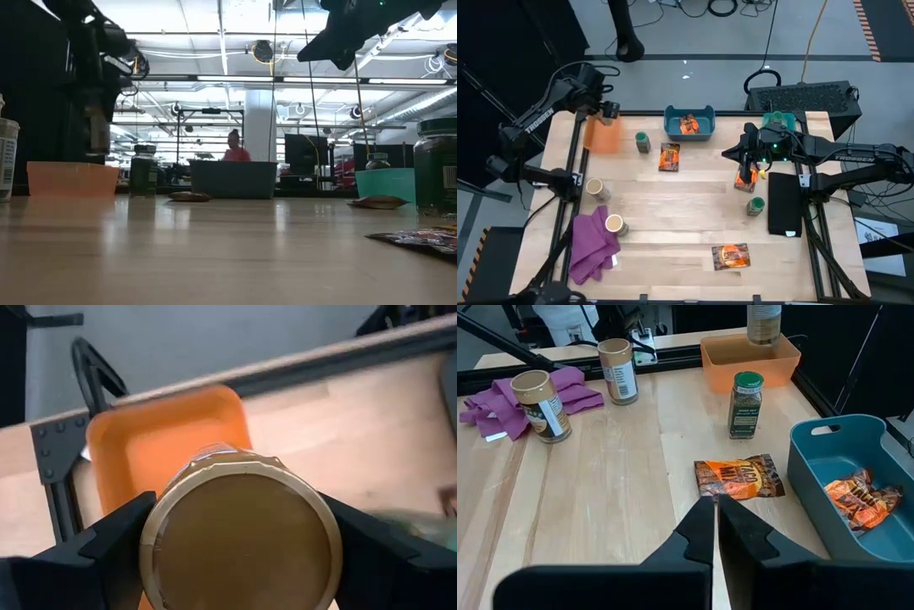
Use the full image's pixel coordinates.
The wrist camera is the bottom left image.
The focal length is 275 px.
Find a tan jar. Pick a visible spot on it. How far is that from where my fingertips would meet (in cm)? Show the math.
Where the fingertips would meet: pixel (230, 508), depth ~ 11.0 cm
Tan jar: pixel (240, 542), depth ~ 7.9 cm
Ahead = object depth - fingertip depth = 7.9 - 11.0 = -3.1 cm
Right of the fingertips ~ 0.0 cm
Down from the fingertips ~ 0.5 cm
Total distance = sqrt(ahead**2 + right**2 + down**2) = sqrt((-3.1)**2 + 0.0**2 + 0.5**2) = 3.1 cm
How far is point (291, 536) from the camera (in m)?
0.08
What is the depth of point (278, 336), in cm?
113.8
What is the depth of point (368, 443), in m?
0.27
